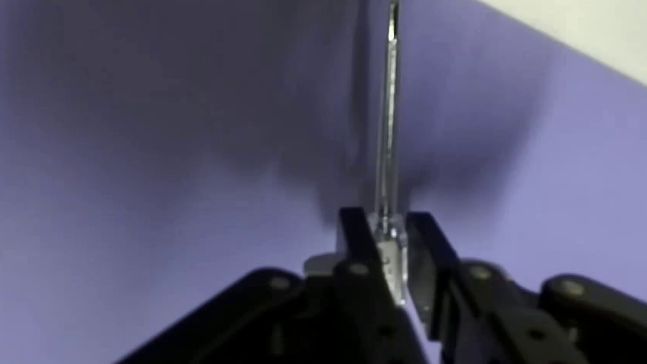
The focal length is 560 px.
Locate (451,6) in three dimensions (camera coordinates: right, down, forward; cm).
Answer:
(3.9, -5.4, 17.7)

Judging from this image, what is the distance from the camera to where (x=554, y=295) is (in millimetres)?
121

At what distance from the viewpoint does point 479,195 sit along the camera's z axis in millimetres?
193

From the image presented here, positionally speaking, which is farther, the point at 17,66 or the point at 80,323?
the point at 80,323

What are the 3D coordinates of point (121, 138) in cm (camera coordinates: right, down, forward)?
(-6.7, -1.4, 18.1)

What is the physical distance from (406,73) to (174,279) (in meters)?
0.105

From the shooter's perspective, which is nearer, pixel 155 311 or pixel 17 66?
pixel 17 66

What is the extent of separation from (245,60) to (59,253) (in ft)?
0.306

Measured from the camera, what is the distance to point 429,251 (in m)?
0.144

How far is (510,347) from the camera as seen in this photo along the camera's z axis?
0.096 meters

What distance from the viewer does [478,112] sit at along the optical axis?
18.6 cm

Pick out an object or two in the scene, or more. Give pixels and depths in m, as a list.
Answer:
- screwdriver [388, 122]: 0.180 m

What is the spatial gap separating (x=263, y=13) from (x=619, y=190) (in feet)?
0.433

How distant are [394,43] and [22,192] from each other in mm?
132

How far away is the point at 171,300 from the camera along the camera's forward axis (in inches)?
7.73

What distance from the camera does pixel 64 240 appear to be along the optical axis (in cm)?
18.9

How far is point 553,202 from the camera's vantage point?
19.5 cm
